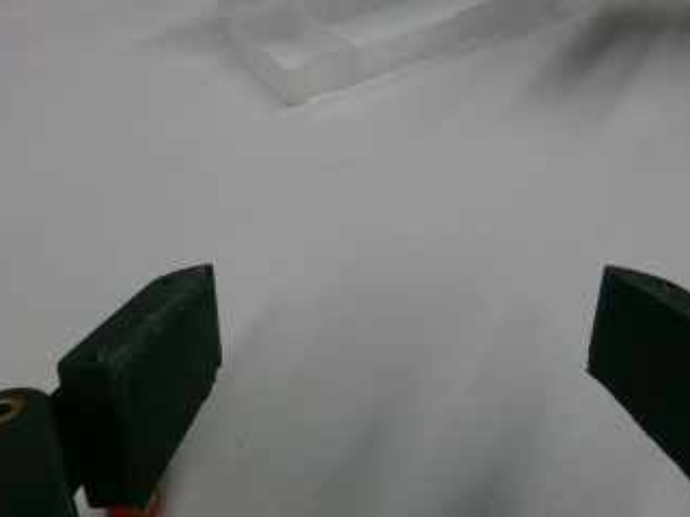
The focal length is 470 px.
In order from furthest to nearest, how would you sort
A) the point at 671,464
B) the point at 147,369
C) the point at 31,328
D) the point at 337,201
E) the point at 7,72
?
the point at 7,72 → the point at 337,201 → the point at 31,328 → the point at 671,464 → the point at 147,369

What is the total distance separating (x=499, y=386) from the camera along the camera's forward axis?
14.7 cm

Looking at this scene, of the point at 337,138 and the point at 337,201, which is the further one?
the point at 337,138

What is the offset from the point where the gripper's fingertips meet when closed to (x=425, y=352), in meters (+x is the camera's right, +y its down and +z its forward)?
(0.013, 0.024, 0.043)

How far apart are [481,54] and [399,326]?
199 millimetres

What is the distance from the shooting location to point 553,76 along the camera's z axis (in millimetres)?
261

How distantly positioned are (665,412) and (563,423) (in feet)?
0.219

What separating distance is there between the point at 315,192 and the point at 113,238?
0.085m

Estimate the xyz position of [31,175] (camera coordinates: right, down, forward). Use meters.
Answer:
(-0.144, -0.038, 0.220)

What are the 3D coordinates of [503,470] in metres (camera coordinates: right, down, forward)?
(0.045, 0.061, 0.131)

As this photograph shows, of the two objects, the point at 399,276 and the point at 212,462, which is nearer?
the point at 212,462

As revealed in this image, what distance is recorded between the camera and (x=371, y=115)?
242mm

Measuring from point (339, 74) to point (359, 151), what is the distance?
6.0 cm

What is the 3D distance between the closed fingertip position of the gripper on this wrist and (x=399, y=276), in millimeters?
63

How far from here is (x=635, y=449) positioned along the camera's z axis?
13.3cm

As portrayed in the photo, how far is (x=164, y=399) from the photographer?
0.075 metres

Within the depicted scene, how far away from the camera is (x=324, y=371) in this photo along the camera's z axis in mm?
153

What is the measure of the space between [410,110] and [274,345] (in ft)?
0.486

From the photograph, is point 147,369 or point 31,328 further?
point 31,328

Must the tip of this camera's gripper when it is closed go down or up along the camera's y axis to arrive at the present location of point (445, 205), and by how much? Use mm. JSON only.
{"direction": "up", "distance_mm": 30}

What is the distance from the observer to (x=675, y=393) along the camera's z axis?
75mm

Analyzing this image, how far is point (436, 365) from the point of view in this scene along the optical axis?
152 mm

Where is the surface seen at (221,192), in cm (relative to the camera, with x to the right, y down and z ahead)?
(-5.4, -2.9, 20.8)

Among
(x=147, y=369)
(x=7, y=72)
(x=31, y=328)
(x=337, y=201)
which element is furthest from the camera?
(x=7, y=72)

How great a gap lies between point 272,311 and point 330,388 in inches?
1.44

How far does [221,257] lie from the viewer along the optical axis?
7.26 inches

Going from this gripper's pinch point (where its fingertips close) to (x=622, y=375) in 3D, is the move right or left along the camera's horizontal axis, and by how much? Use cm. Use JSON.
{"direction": "right", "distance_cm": 3.8}
